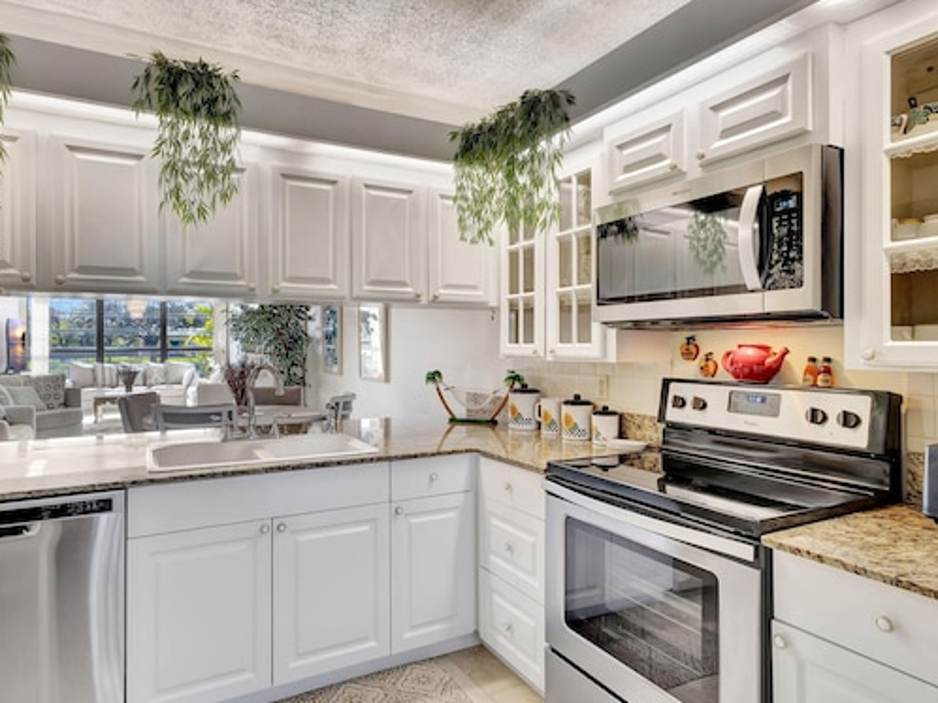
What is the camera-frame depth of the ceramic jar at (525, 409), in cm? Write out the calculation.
Edges: (523, 388), (523, 430)
Real size across the view ~ 21.5 cm
Apparent size = 430 - 388 = 42 px
Focal length ~ 590 px
Distance = focal length * real size / apparent size = 590 * 21.5 / 42 = 302.0 cm
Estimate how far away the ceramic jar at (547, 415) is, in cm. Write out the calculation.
Edges: (549, 397), (548, 436)
Real size across the view ~ 18.9 cm
Apparent size = sqrt((549 - 548)**2 + (436 - 397)**2) = 39 px
Distance = focal length * real size / apparent size = 590 * 18.9 / 39 = 285.9 cm
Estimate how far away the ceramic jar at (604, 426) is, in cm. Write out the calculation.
Edges: (604, 405), (604, 443)
Real size across the view ~ 16.7 cm
Apparent size = 443 - 405 = 38 px
Distance = focal length * real size / apparent size = 590 * 16.7 / 38 = 259.3 cm
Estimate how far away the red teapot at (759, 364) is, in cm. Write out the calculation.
Edges: (720, 360), (782, 366)
Real size across the view ~ 21.5 cm
Apparent size = sqrt((782 - 720)**2 + (366 - 360)**2) = 62 px
Distance = focal length * real size / apparent size = 590 * 21.5 / 62 = 204.6 cm
